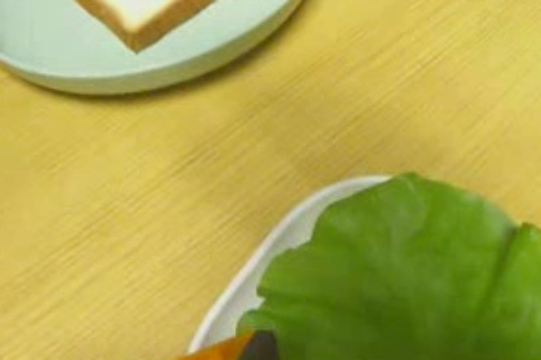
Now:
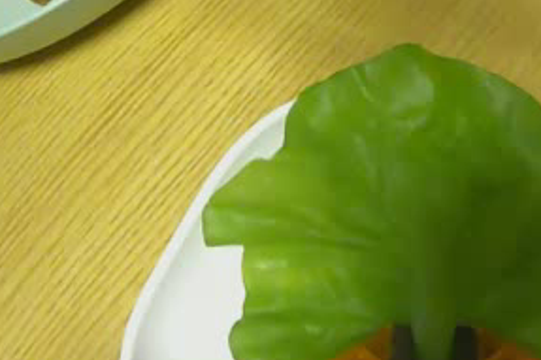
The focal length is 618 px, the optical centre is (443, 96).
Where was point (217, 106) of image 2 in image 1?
[281, 171]
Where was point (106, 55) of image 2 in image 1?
[188, 111]
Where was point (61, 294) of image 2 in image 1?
[127, 298]
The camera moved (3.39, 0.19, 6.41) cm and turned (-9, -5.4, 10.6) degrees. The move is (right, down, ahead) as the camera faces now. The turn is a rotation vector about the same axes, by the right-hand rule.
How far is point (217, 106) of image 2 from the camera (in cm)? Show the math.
Match in image 1: (281, 171)
Lens distortion: too large to triangulate
Depth ≈ 18.9 cm
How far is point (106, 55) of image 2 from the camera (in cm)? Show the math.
Match in image 1: (188, 111)
Lens distortion: too large to triangulate
Depth ≈ 19.9 cm
